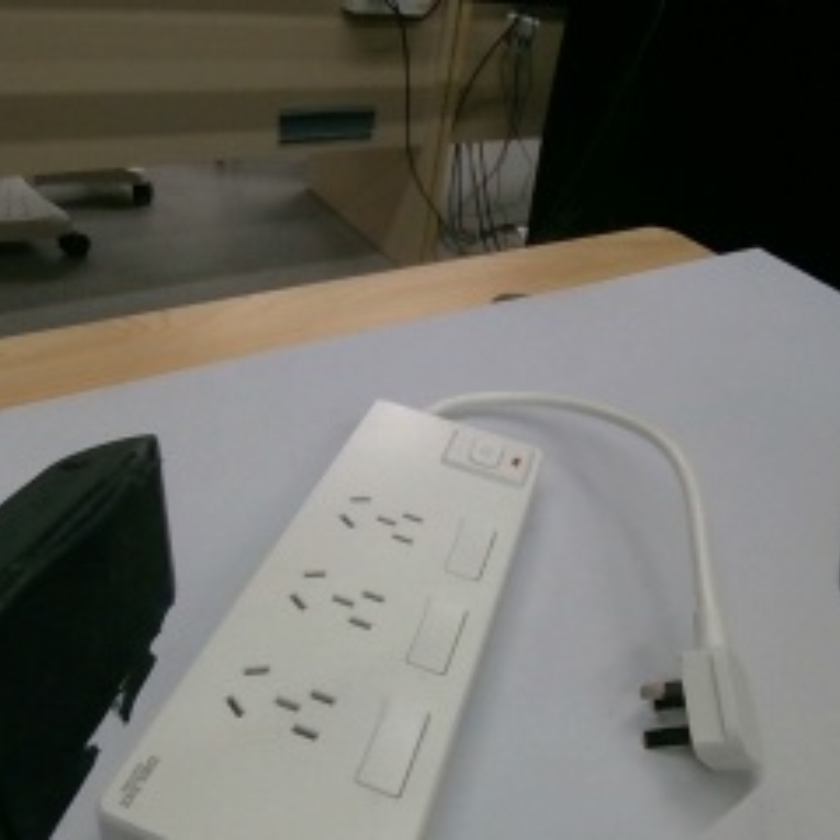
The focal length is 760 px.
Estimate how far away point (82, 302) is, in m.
1.584
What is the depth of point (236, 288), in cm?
171.1
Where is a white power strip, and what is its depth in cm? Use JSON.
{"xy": [295, 743], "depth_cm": 22.5}
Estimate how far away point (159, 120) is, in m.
1.345
